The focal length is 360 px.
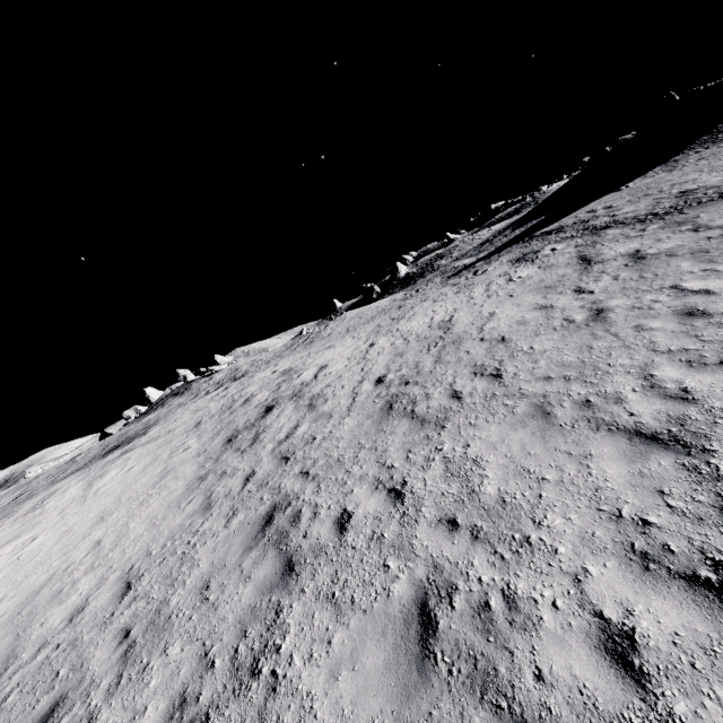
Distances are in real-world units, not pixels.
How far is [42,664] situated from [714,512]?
1034 centimetres

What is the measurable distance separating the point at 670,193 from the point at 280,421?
2099 centimetres

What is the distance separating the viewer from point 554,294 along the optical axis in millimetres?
12250

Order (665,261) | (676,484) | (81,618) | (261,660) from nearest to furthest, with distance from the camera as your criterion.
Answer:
1. (676,484)
2. (261,660)
3. (81,618)
4. (665,261)

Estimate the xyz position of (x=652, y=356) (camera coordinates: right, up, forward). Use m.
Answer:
(5.49, 0.10, 6.82)

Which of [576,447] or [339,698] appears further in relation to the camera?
[576,447]

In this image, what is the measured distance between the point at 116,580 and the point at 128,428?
27.5m

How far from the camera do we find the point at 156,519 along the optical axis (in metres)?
9.52

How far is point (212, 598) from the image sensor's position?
611 cm

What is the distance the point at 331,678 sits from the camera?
13.5 feet

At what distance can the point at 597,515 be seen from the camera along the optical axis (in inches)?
176

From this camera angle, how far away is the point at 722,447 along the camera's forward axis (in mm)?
4562

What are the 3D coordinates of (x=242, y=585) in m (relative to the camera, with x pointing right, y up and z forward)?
(-2.00, -3.76, 6.07)

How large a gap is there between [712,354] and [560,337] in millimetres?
3200

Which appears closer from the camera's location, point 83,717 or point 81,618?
point 83,717

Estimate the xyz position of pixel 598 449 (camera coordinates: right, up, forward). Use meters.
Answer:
(3.54, -1.31, 5.41)

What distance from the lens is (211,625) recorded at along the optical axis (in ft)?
18.3

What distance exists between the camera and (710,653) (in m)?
2.98

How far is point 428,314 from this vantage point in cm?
1797

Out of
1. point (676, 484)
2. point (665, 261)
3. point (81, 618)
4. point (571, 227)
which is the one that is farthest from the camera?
point (571, 227)

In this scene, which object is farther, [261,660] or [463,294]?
[463,294]

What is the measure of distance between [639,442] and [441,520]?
307cm

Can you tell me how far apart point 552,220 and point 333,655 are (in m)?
30.8
